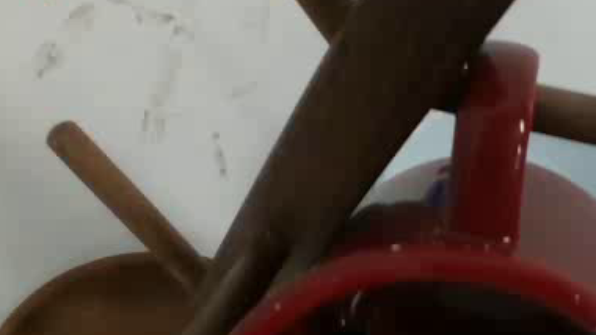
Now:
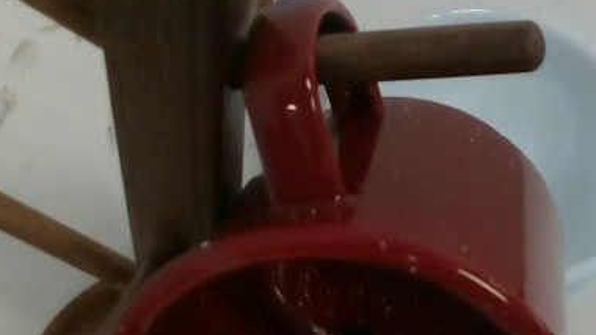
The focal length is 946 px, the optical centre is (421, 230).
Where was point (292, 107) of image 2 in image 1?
[512, 146]
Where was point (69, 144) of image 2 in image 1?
[103, 117]
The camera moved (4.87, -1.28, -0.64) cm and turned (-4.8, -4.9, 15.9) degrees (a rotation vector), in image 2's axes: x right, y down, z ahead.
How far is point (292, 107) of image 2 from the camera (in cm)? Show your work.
Match in image 1: (512, 146)
Lens distortion: small
Without the rotation = (512, 146) rotated by (4.8, 4.9, -15.9) degrees = (557, 31)
Parallax in x = 557 − 292 = 265 px
Pixels from centre = 557 − 421 = 136 px
Depth = (focal length × move right − pixels from centre × move ahead) / parallax = (946 × 4.87 − 136 × (-0.64)) / 265 = (4607.02 − (-87.04)) / 265 = 4694.06 / 265 = 17.7 cm
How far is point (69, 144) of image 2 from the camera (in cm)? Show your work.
Match in image 1: (103, 117)
Lens distortion: small
Without the rotation = (103, 117) rotated by (4.8, 4.9, -15.9) degrees = (158, 120)
Parallax in x = 158 − 69 = 89 px
Pixels from centre = 158 − 421 = -263 px
Depth = (focal length × move right − pixels from centre × move ahead) / parallax = (946 × 4.87 − (-263) × (-0.64)) / 89 = (4607.02 − 168.32) / 89 = 4438.7 / 89 = 49.9 cm
